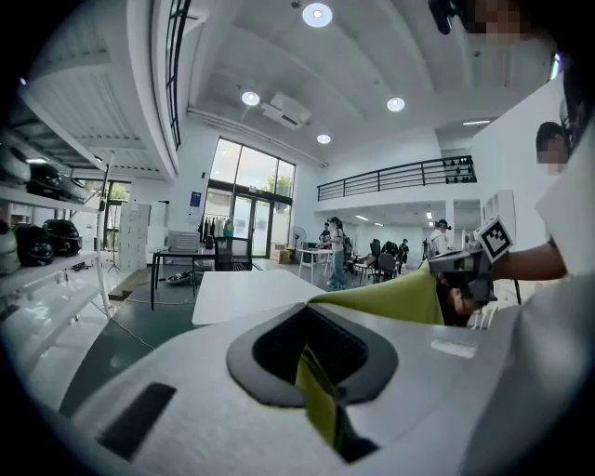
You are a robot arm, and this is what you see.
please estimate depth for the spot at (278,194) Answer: Roughly 18.5 ft.
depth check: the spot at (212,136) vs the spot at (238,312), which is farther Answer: The farther one is the spot at (212,136).
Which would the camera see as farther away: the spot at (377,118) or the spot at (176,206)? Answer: It's the spot at (377,118).
